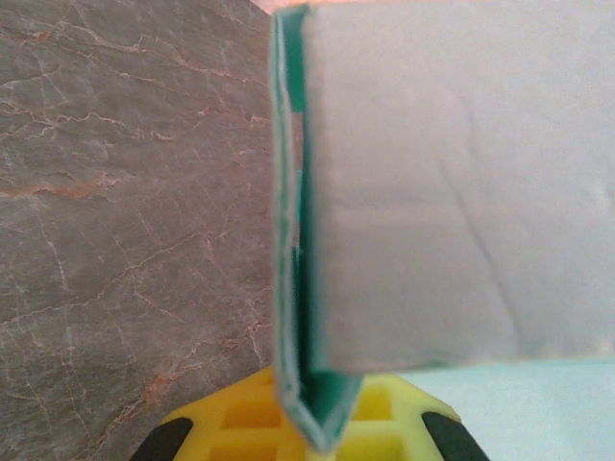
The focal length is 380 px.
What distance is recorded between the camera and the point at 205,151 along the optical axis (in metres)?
0.251

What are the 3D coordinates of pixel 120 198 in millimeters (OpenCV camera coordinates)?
(-94, -17, 194)

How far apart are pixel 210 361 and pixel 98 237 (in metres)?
0.083

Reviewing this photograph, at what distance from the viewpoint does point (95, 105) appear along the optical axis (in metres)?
0.204

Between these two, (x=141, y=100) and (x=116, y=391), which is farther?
(x=141, y=100)

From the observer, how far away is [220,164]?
0.256 meters

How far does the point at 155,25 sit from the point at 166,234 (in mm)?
157

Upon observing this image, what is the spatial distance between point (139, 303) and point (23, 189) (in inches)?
2.78

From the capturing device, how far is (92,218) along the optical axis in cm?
18.0

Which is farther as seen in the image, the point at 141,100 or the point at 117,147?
the point at 141,100

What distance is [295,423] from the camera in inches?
2.41

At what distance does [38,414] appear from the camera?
0.138 m

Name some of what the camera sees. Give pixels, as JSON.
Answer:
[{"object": "card", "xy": [288, 240]}]

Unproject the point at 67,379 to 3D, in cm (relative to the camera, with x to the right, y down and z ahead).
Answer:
(-9.3, 5.9, 14.9)

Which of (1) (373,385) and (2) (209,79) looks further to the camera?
(2) (209,79)

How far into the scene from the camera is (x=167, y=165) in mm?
224

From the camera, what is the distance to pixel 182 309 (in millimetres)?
196

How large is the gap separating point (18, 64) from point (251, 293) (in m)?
0.168
